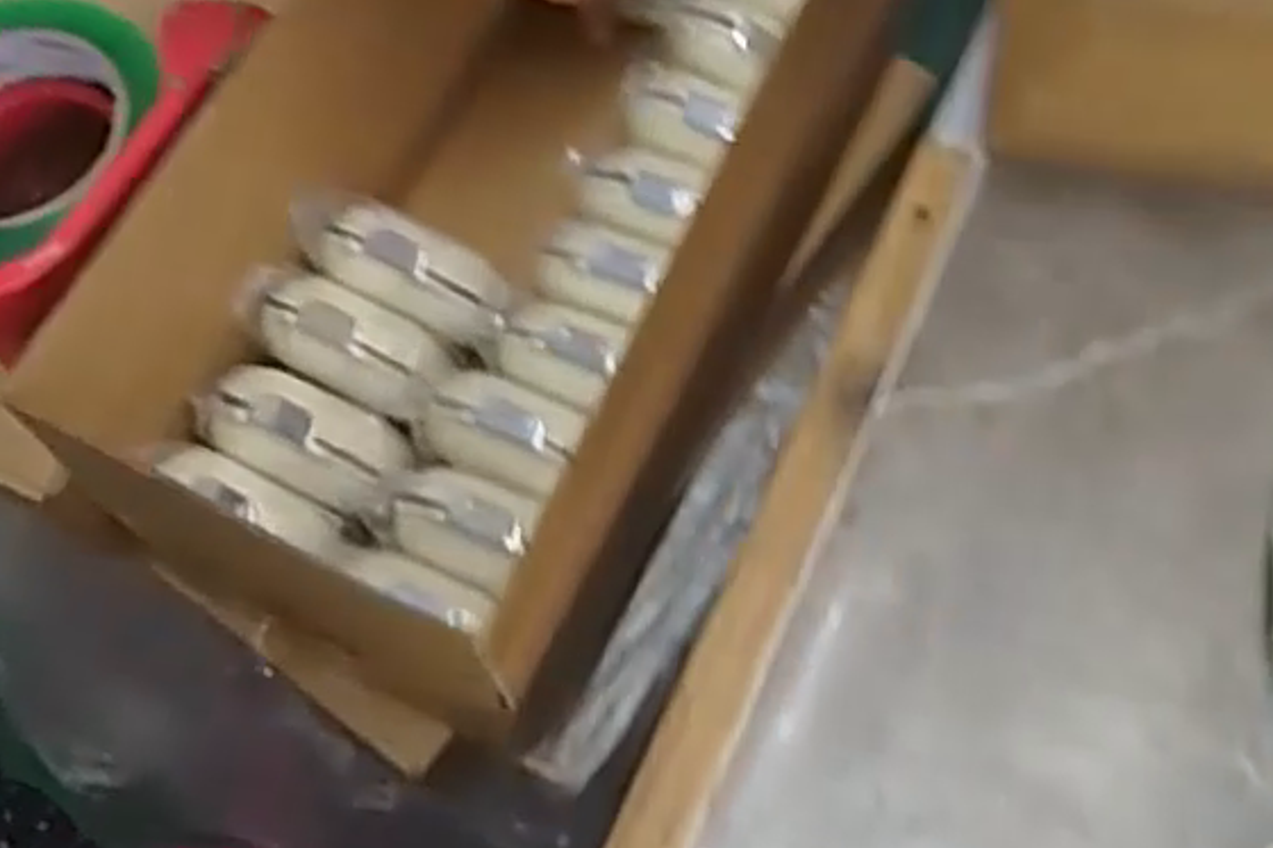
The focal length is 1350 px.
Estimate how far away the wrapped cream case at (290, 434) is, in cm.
48.9
